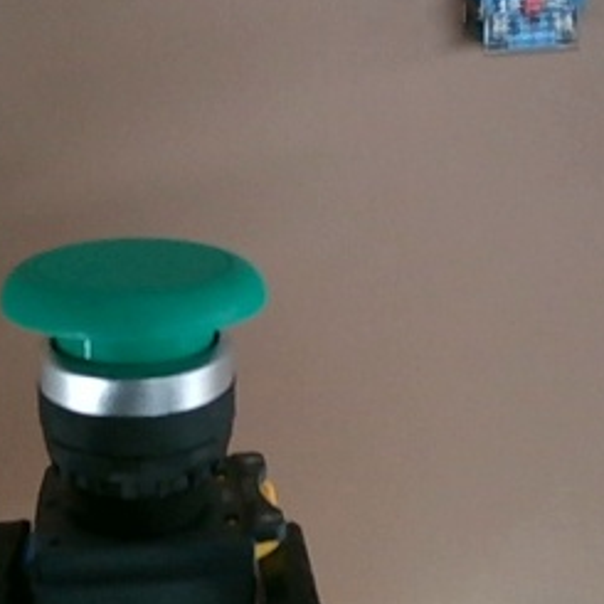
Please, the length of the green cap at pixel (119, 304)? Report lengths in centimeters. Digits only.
3.7

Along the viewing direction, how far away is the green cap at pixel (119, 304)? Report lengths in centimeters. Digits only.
13.1

